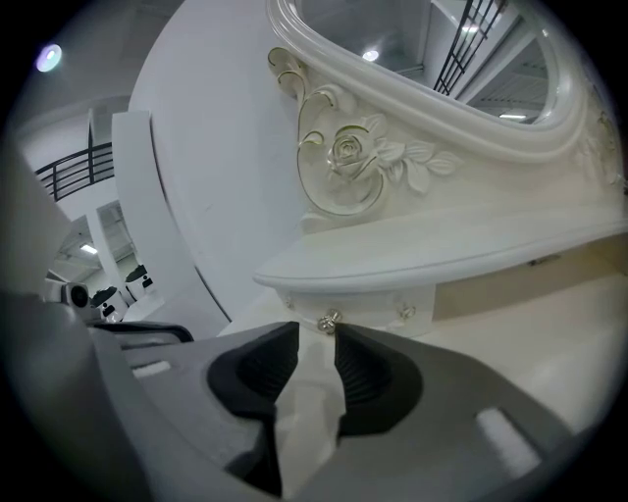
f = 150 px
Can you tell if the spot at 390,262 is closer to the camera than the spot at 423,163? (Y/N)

Y

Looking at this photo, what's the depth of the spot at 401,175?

16 centimeters

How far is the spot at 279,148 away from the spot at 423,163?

24 centimeters

